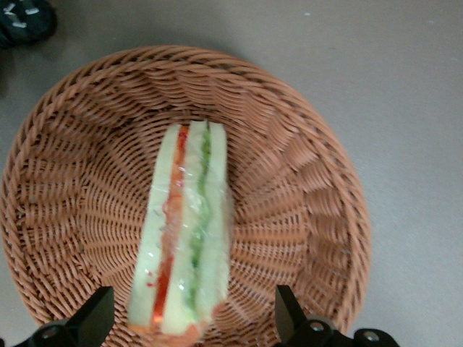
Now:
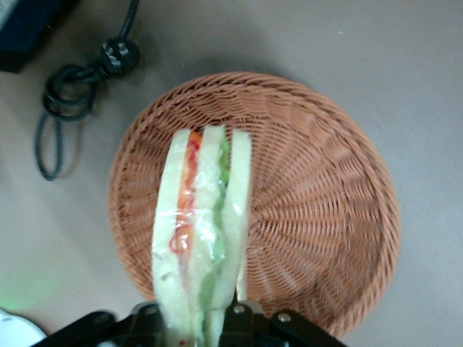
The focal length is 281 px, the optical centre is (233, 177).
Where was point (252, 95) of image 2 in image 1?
[197, 77]
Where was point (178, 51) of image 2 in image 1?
[109, 21]
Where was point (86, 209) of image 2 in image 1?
out of view
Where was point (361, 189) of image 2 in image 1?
[326, 203]
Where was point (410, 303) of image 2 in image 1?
hidden
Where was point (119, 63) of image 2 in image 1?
[23, 26]
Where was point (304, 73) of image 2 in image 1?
[264, 60]
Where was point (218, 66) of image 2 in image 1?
[160, 43]
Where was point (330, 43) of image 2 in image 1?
[296, 25]
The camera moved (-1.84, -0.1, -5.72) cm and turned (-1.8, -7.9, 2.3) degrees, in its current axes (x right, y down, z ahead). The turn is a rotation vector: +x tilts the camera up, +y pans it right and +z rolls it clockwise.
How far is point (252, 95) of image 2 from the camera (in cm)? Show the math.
Same point in image 1: (197, 77)
Lens distortion: small
Corrected for the turn = (197, 77) rotated by (1.8, 7.9, -2.3) degrees = (232, 69)
Disparity in y = 69 - 95 = -26 px
Pixels from centre = 69 - 177 = -108 px
Depth = (focal length * move down - pixels from centre * move ahead) / disparity = (281 * (-0.1) - (-108) * (-5.72)) / (-26) = (-28.1 - 617.76) / (-26) = -645.86 / (-26) = 24.8 cm
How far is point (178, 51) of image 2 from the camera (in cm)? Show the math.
Same point in image 1: (109, 21)
Lens distortion: small
Corrected for the turn = (109, 21) rotated by (1.8, 7.9, -2.3) degrees = (145, 22)
Disparity in x = 145 - 178 = -33 px
Pixels from centre = 145 - 233 = -88 px
Depth = (focal length * move right - pixels from centre * move ahead) / disparity = (281 * (-1.84) - (-88) * (-5.72)) / (-33) = (-517.04 - 503.36) / (-33) = -1020.4 / (-33) = 30.9 cm
